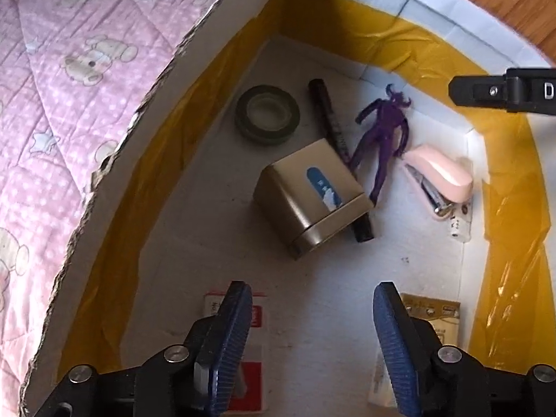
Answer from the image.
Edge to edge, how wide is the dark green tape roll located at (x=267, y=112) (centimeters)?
4.7 cm.
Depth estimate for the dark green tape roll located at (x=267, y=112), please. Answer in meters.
0.239 m.
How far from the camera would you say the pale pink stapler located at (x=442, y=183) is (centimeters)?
23.3 cm.
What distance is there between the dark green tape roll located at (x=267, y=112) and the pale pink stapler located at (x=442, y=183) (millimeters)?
139 mm.
